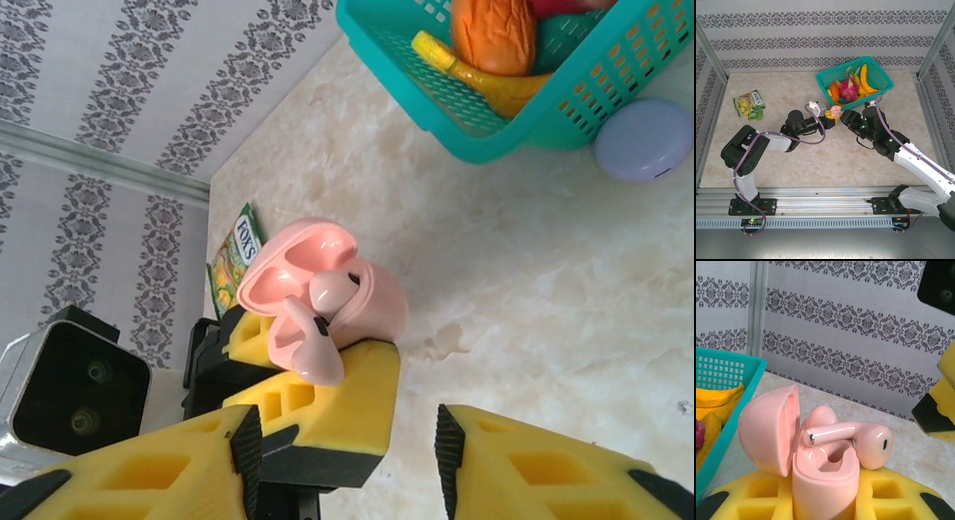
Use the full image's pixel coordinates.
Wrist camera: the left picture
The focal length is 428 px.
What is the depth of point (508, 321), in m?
0.309
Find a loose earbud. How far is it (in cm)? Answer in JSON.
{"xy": [309, 349], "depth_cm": 11.8}
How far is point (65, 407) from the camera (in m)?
0.146
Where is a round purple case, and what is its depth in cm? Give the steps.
Position in the image: (646, 138)
Edge pixels: (625, 107), (665, 172)
Size in pixels = √((665 − 625)² + (172 − 107)²) = 76 px
Actual size ≈ 4.6 cm
Depth = focal length × actual size / size in pixels = 428 × 4.6 / 76 = 25.9 cm
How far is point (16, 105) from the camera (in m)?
0.651
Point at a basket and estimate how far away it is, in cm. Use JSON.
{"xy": [434, 97], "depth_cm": 26.9}
